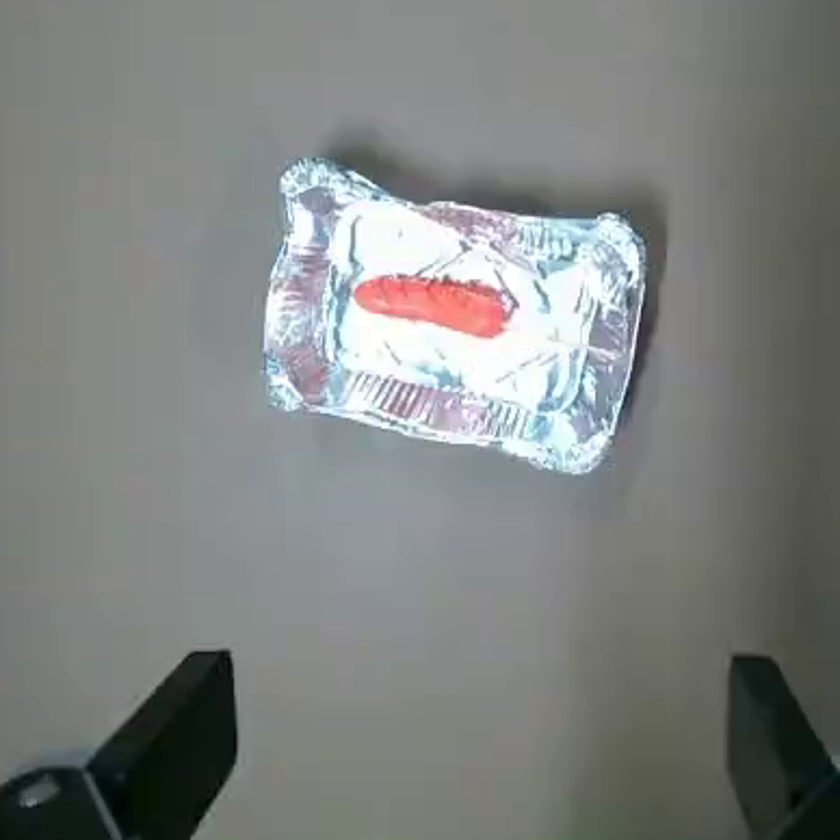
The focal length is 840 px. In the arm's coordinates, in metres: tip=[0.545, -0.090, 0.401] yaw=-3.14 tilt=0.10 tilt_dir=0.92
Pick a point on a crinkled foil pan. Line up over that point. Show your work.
Crinkled foil pan: pixel (598, 369)
Spot straight below the gripper: (565, 350)
Offset right in the image: about 0.021 m
Offset up in the image: about -0.011 m
Image right, in the arm's axes = (cos(yaw), sin(yaw)) = (cos(-3.14), sin(-3.14)) = (-1.000, -0.002)
Image up, in the arm's axes = (-sin(yaw), cos(yaw)) = (0.002, -1.000)
Move = offset right * image right + offset up * image up = 0.021 * (-1.000, -0.002) + (-0.011) * (0.002, -1.000) = (-0.021, 0.011) m
New position = tip + move = (0.545, -0.090) + (-0.021, 0.011) = (0.524, -0.079) m
Distance to move = sqrt((-0.021)^2 + 0.011^2) = 0.024 m
Lined up before the move (within 0.02 m)? 0.024 >= 0.02, so no
